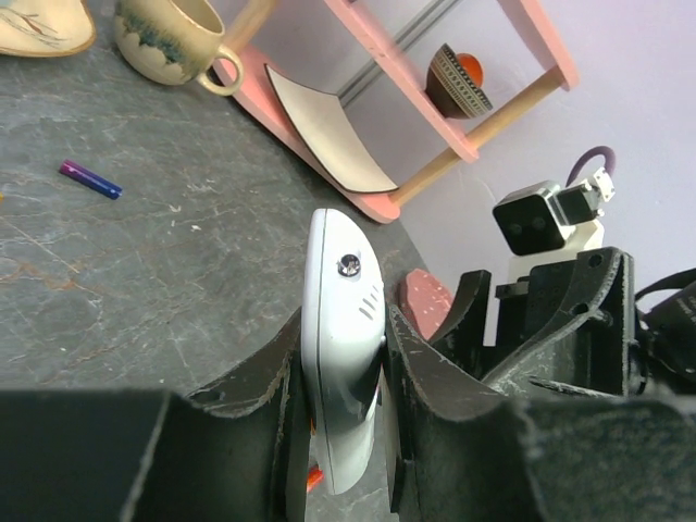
(1) Now determine: point (x=361, y=115) or point (x=547, y=255), which is farther from the camera?
Solution: point (x=361, y=115)
(2) Camera-wise, point (x=25, y=196) or point (x=675, y=258), which is closer?
Solution: point (x=25, y=196)
(3) How much distance separates the camera from point (x=194, y=493)?
Solution: 4.3 centimeters
(4) In terms of depth, which comes first from the camera: point (x=667, y=356) or point (x=194, y=128)?
Solution: point (x=667, y=356)
(5) Next, the distance between point (x=667, y=356) and point (x=194, y=493).
Solution: 28.2 centimeters
